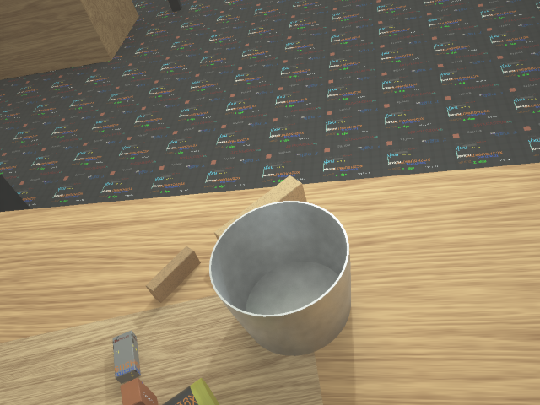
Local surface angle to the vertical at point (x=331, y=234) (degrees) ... 5
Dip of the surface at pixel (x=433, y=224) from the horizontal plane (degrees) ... 0
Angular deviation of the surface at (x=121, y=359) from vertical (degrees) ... 90
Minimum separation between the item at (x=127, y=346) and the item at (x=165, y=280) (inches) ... 2.3
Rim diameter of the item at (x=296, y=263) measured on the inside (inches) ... 6.6
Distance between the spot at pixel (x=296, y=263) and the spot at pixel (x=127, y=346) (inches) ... 10.3
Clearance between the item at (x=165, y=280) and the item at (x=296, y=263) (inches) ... 4.0
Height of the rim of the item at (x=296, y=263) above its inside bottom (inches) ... 4.5
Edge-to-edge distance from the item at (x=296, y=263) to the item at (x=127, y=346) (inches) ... 6.0
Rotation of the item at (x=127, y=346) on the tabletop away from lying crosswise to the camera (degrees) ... 73
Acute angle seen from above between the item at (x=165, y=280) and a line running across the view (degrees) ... 49
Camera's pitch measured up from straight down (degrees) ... 46
